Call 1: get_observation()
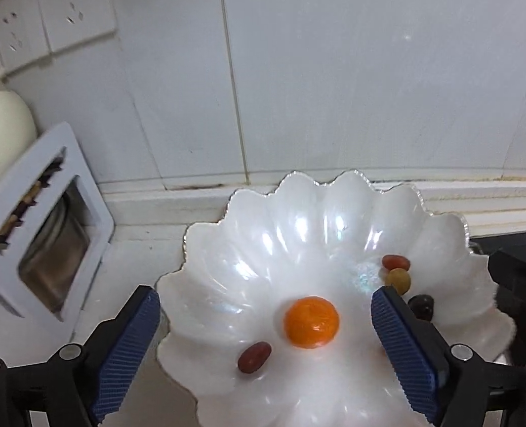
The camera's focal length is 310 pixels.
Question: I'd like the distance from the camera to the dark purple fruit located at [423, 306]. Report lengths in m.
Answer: 0.240

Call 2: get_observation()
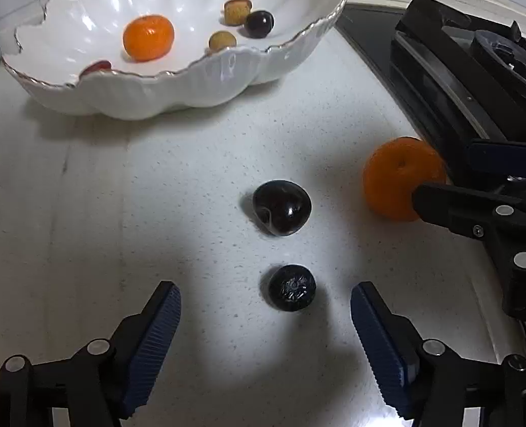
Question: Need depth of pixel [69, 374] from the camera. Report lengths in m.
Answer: 0.065

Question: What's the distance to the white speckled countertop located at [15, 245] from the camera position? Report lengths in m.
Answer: 0.154

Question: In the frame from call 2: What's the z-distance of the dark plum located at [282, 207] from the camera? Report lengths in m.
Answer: 0.147

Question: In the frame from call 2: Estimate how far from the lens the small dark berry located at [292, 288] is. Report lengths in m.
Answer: 0.135

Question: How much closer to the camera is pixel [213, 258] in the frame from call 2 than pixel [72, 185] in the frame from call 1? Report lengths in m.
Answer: 0.145

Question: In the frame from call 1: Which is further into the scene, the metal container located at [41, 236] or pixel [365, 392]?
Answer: metal container located at [41, 236]

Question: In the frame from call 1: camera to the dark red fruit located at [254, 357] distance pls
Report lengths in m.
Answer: 0.231

